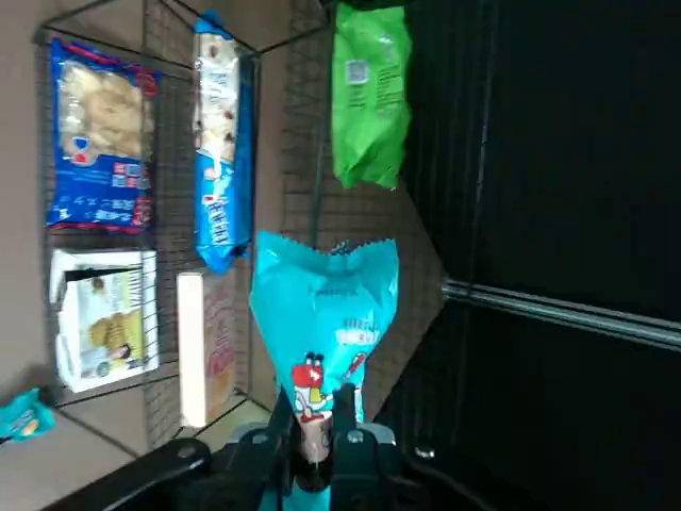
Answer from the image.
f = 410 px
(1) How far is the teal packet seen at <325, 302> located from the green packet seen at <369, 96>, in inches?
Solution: I get 7.2 inches.
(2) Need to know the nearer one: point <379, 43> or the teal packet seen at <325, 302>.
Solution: The teal packet seen at <325, 302> is the nearer one.
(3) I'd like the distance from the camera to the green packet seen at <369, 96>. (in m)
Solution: About 0.269 metres from the camera.
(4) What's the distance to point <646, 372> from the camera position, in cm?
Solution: About 73.3 centimetres from the camera.
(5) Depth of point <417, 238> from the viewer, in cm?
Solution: It's roughly 95.9 centimetres from the lens.
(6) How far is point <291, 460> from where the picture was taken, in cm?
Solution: Its depth is about 12.2 centimetres.
